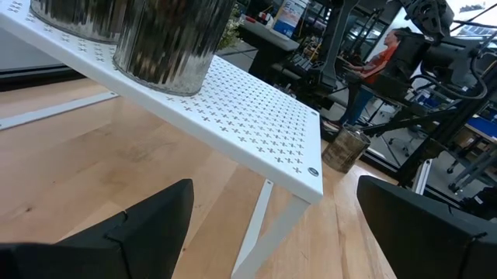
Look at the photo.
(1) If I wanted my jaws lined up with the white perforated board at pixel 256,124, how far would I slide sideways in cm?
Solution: Left 0.5 cm.
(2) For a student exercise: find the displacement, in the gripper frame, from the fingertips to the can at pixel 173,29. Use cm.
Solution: Left 6.5 cm, up 7.0 cm and forward 9.7 cm.
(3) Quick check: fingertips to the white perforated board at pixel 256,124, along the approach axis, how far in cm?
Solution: 12.7 cm.
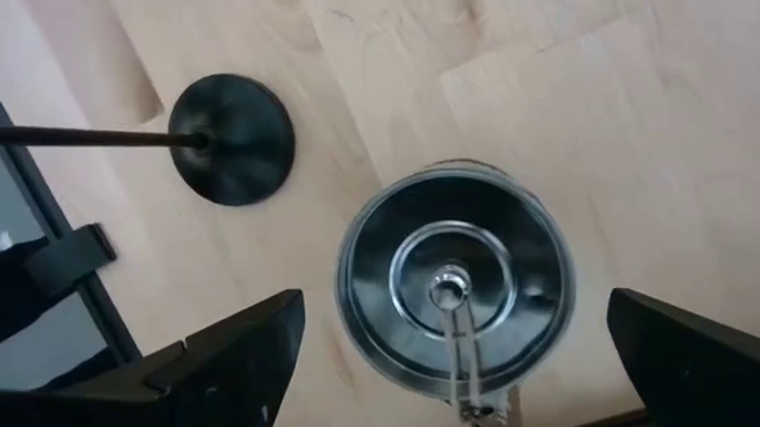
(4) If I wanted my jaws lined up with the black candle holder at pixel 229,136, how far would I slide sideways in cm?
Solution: Left 10.7 cm.
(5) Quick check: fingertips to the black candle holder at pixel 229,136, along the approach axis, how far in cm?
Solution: 12.4 cm.
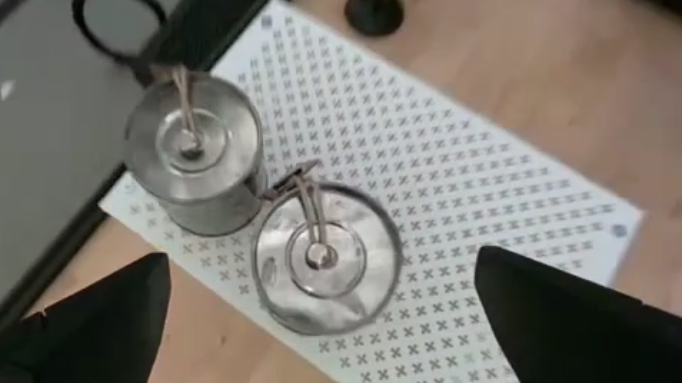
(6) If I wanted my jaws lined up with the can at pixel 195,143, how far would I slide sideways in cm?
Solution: Left 5.4 cm.
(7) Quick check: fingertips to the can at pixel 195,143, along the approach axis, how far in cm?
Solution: 13.9 cm.
